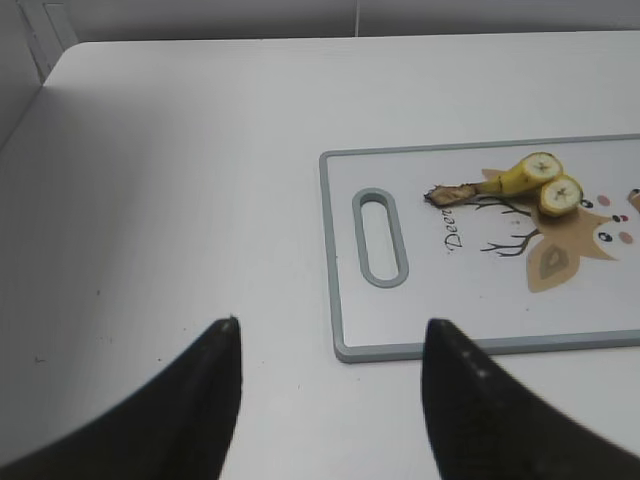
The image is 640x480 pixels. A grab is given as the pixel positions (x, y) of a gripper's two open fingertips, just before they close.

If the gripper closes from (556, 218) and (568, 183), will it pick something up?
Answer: No

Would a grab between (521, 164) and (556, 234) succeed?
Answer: Yes

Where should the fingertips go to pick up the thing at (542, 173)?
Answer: [[490, 175], [579, 222]]

